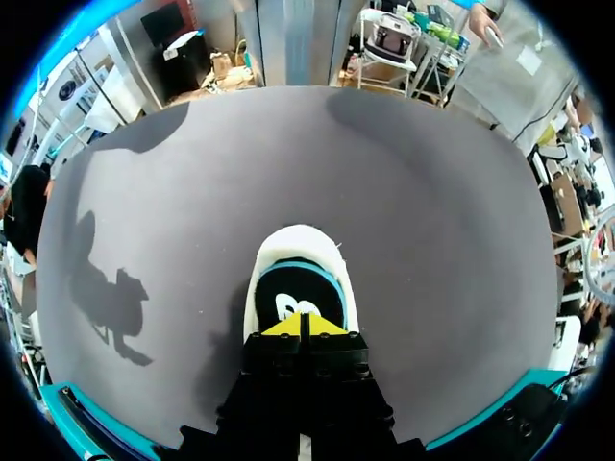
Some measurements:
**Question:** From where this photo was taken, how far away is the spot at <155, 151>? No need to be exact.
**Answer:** approximately 258 millimetres

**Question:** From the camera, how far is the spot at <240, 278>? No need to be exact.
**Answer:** approximately 211 millimetres

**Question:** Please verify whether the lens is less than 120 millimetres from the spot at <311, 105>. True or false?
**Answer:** false

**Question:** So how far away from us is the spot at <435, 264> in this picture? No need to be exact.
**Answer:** approximately 224 millimetres

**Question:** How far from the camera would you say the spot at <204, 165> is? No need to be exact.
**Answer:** approximately 250 millimetres

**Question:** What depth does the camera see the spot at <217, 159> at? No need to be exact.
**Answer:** approximately 253 millimetres

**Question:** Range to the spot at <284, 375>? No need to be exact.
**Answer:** approximately 62 millimetres

